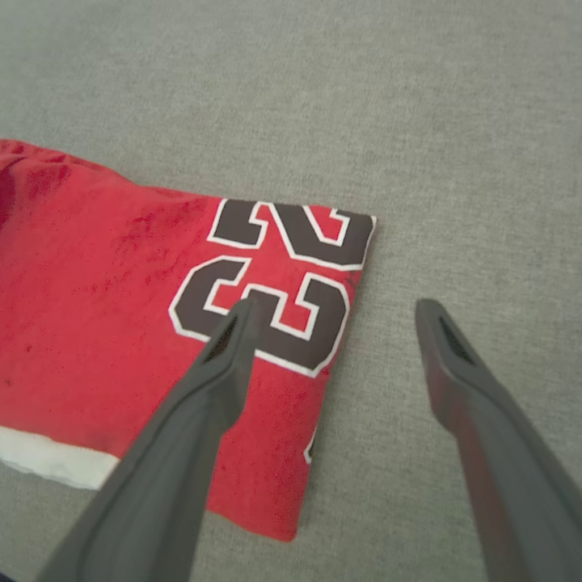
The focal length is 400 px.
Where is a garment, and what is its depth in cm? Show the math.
Location: (59, 308)
Opposite edges: (79, 485), (154, 188)
Size in the image = sqrt((154 - 79)^2 + (485 - 188)^2) = 306 px
Physical size ≈ 14.9 cm
Depth = focal length * physical size / size in the image = 400 * 14.9 / 306 = 19.5 cm
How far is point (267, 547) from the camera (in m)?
0.173
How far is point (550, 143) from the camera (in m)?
0.209
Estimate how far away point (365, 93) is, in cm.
24.3
